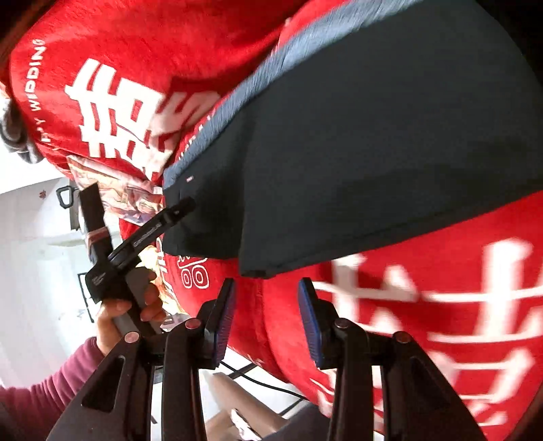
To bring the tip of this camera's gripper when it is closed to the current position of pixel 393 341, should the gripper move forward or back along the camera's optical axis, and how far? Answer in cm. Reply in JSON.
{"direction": "back", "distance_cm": 7.1}

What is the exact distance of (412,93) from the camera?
6.9 cm

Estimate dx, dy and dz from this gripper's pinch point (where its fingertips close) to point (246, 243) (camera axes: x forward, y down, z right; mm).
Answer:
(65, -25, -20)

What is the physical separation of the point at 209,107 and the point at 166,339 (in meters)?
0.370

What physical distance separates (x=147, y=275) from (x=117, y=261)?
48 millimetres

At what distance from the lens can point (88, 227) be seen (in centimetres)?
16.4

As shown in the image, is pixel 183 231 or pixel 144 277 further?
pixel 183 231

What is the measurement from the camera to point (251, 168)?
0.183m

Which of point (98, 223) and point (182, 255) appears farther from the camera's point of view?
point (182, 255)

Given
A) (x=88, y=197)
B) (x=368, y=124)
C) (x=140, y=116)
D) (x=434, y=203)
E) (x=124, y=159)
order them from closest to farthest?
(x=434, y=203)
(x=368, y=124)
(x=88, y=197)
(x=140, y=116)
(x=124, y=159)

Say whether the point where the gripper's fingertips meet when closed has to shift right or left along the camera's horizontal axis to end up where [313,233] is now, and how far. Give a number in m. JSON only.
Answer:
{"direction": "right", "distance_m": 0.030}

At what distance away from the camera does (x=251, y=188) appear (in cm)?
18.6

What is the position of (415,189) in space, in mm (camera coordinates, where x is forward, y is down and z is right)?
(81, -20, 72)

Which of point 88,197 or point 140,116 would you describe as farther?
point 140,116

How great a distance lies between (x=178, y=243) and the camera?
0.364 metres

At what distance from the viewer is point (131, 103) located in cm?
23.6

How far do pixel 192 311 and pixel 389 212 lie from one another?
0.414m

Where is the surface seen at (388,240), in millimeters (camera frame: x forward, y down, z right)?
(98, 5, 65)

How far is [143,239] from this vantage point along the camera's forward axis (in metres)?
0.192

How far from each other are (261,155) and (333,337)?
0.150m

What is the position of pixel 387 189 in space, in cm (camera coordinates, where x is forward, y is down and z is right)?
(9.4, -2.2, 6.2)

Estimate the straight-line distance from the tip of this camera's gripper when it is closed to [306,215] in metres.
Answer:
0.055

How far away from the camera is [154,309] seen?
0.686 feet

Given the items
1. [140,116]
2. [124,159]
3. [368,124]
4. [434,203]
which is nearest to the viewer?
[434,203]

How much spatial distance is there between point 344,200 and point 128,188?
609 mm

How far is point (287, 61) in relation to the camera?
127 millimetres

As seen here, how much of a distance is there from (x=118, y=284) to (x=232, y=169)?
0.178 meters
